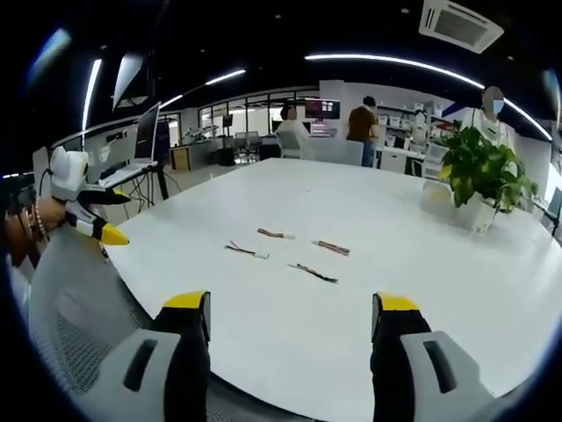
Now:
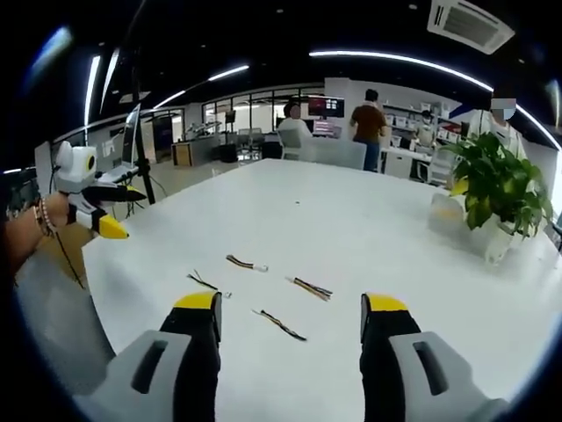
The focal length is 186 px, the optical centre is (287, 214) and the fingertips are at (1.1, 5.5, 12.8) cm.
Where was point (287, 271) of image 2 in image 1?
[311, 236]
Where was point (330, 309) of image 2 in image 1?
[351, 261]
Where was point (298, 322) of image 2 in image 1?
[328, 269]
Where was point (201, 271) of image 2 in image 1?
[236, 241]
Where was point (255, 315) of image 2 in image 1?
[292, 268]
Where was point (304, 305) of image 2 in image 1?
[330, 259]
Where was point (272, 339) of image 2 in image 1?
[308, 284]
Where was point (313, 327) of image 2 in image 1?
[340, 273]
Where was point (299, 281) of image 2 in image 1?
[323, 243]
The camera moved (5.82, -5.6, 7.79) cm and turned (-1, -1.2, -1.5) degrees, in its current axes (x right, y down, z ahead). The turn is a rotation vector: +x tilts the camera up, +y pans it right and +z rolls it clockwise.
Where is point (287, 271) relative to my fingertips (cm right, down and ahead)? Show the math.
Same point in image 1: (311, 236)
Lens distortion: small
Corrected for the turn = (311, 236) rotated by (1, 1.2, 1.5) degrees = (314, 233)
Shift in y = 233 - 271 = -38 px
Pixels from centre = 233 - 214 = 19 px
Depth = (focal length × move down - pixels from centre × move ahead) / shift = (186 × (-5.6) - 19 × 7.79) / (-38) = (-1041.6 - 148.01) / (-38) = -1189.61 / (-38) = 31.3 cm
Right of the camera ≈ 0.0 cm
Down from the camera ≈ 9.8 cm
From the fingertips = (right, down, depth) - fingertips = (0.0, 9.8, 31.3) - (1.1, 5.5, 12.8) = (-1.1, 4.3, 18.5) cm
Between the fingers? no
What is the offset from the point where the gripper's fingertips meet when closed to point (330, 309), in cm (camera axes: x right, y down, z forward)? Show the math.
Same point in image 1: (351, 261)
Lens distortion: too large to triangulate
Depth ≈ 24.5 cm
Right of the camera ≈ 6.3 cm
Down from the camera ≈ 14.0 cm
From the fingertips = (right, down, depth) - fingertips = (6.3, 14.0, 24.5) - (1.1, 5.5, 12.8) = (5.2, 8.5, 11.7) cm
Between the fingers? no
